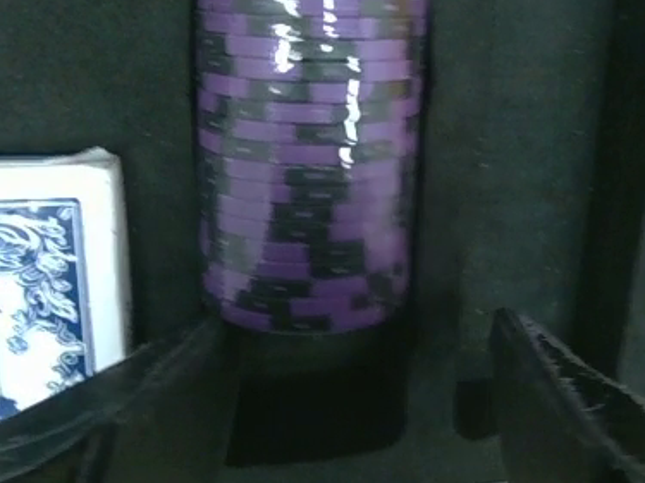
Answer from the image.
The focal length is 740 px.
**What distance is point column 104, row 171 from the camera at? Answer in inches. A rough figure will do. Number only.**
5

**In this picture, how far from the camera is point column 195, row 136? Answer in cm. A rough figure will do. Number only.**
13

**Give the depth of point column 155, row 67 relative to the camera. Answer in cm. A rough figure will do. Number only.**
13

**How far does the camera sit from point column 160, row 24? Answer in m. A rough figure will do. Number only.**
0.12

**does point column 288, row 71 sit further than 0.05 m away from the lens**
Yes

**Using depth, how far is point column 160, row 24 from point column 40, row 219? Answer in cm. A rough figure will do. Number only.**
4

